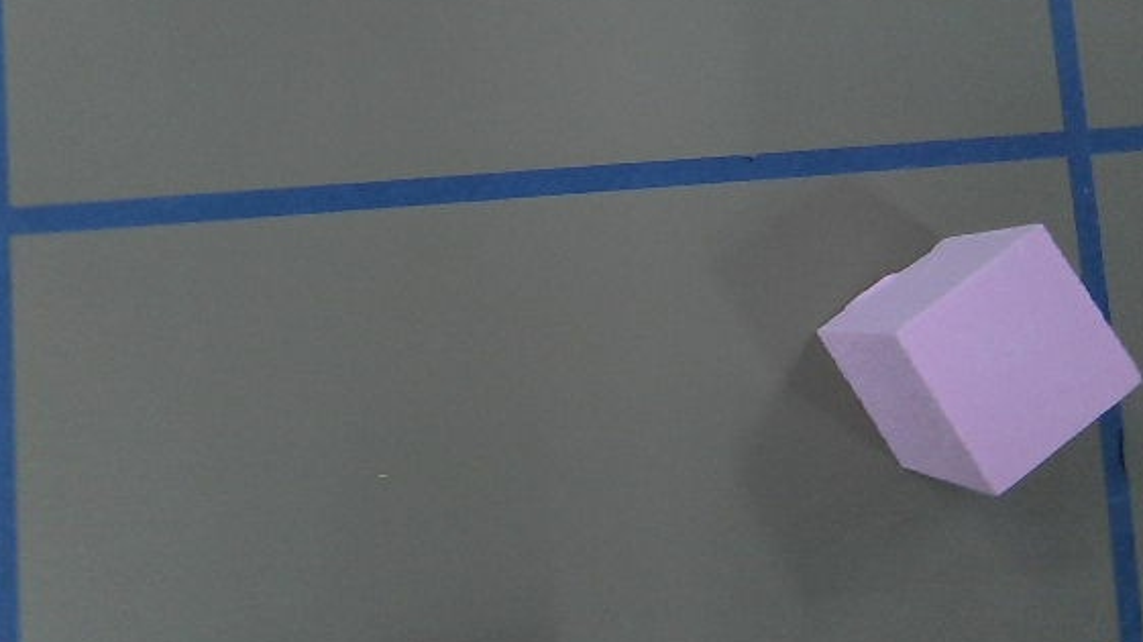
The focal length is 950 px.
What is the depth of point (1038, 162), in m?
0.369
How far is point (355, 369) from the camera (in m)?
0.333
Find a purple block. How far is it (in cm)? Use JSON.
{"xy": [978, 355], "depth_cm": 29.7}
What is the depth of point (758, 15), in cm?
36.0
